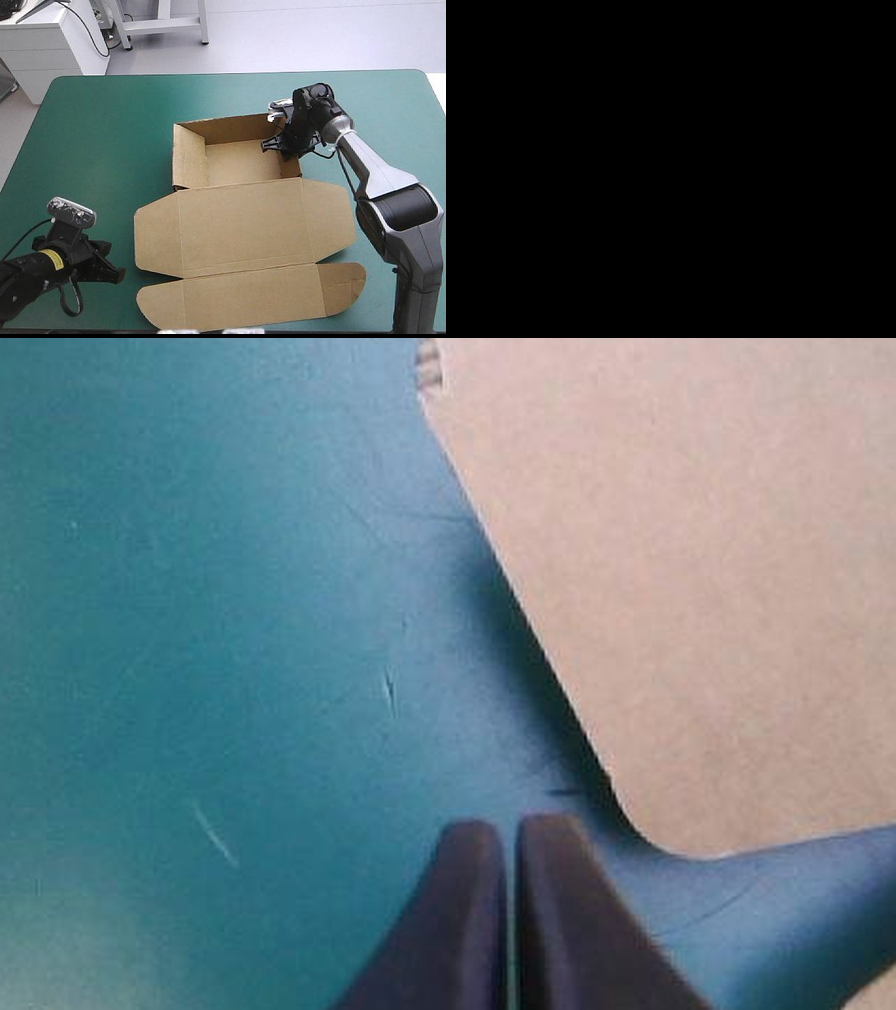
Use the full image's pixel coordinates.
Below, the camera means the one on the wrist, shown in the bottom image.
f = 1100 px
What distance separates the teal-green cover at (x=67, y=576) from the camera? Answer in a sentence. That's 11.2 inches.
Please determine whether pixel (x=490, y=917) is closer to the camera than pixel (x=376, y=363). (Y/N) Y
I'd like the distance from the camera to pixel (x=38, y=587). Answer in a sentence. That's 11.2 inches.
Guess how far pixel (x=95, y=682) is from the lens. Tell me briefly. 11.0 inches or so.
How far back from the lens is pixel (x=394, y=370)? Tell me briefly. Approximately 11.4 inches.
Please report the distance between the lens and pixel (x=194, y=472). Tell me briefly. Roughly 11.4 inches.
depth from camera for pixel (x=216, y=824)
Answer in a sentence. I'd say 10.8 inches.
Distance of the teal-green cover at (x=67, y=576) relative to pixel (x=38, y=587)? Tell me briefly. Roughly 0.3 inches.
